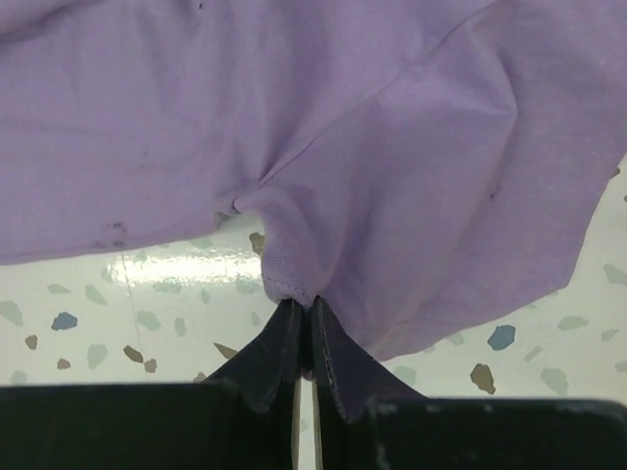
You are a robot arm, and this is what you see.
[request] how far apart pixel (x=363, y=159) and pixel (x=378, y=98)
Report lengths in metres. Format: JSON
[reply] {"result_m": 0.029}
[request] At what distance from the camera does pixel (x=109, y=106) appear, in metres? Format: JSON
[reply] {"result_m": 0.237}
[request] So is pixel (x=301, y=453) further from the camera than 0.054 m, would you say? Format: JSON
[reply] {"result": true}
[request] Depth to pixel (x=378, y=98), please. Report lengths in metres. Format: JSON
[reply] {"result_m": 0.213}
